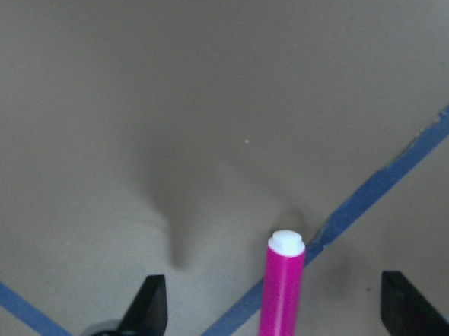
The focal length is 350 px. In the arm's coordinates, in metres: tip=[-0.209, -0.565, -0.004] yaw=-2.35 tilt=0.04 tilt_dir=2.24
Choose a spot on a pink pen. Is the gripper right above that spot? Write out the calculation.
Pink pen: pixel (281, 286)
Going straight down, the gripper lands at: (271, 280)
Error right in the image ≈ 0.004 m
Error up in the image ≈ 0.006 m
Image right, in the arm's axes = (cos(yaw), sin(yaw)) = (cos(-2.35), sin(-2.35)) = (-0.703, -0.711)
Image up, in the arm's axes = (-sin(yaw), cos(yaw)) = (0.711, -0.703)
Move = error right * image right + error up * image up = 0.004 * (-0.703, -0.711) + 0.006 * (0.711, -0.703) = (0.001, -0.007) m
Goal = tip + move = (-0.209, -0.565) + (0.001, -0.007) = (-0.208, -0.572) m
Distance to move = sqrt(0.001^2 + (-0.007)^2) = 0.007 m
Lined up (within 0.02 m)? 0.007 < 0.02, so yes
